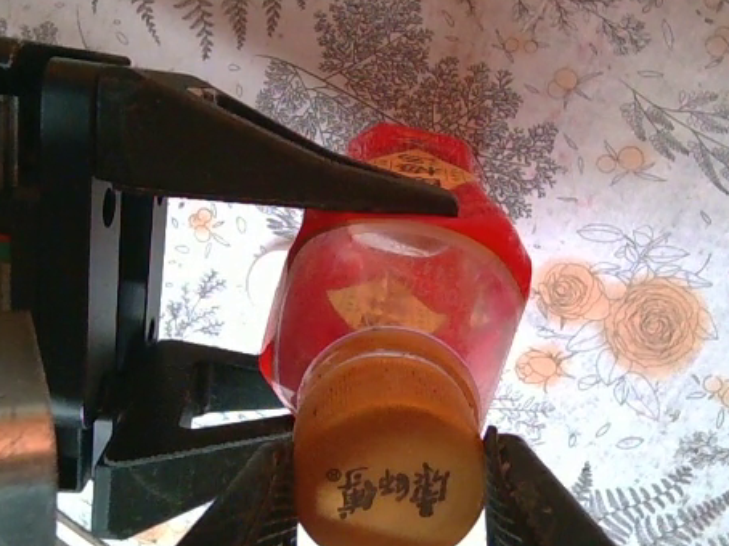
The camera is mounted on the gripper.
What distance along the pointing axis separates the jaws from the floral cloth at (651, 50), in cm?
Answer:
Around 22.4 cm to go.
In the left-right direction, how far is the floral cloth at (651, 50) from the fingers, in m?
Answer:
Maybe 0.123 m to the right.
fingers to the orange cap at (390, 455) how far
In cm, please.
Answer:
0.9 cm, roughly.
